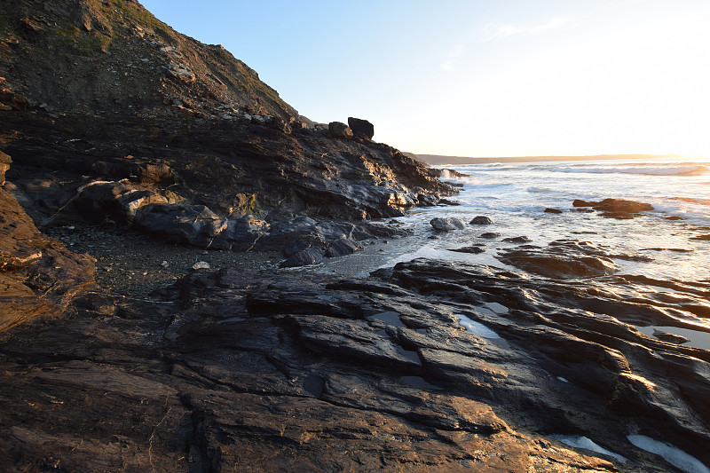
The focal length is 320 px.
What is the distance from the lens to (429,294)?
21.4 ft

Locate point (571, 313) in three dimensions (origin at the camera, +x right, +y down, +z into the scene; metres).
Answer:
(3.51, 1.25, 5.14)

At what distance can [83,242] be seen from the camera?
785cm

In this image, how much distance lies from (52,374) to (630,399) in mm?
5952

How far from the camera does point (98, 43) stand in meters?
18.5

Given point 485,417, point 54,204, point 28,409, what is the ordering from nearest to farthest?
1. point 28,409
2. point 485,417
3. point 54,204

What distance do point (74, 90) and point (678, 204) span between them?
3102cm

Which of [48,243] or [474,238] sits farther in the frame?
[474,238]

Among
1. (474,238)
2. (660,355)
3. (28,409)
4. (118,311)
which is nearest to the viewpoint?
(28,409)

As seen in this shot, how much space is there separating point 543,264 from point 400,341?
5.87 metres

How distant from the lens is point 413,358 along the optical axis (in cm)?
396

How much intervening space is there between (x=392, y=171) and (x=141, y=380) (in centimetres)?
2224

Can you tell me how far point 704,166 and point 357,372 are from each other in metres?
53.6

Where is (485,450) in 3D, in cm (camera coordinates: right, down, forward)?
(115, 188, 278)

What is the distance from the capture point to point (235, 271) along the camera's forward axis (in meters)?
7.03

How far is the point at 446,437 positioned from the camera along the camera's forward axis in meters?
2.89

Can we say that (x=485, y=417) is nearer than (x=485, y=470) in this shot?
No

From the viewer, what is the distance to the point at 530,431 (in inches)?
128

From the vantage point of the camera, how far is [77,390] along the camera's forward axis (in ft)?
9.09

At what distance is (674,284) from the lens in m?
6.63

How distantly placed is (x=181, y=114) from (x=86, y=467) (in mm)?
17899

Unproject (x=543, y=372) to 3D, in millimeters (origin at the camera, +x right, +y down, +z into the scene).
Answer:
(2384, 1717, 4008)

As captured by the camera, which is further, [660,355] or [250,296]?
[250,296]
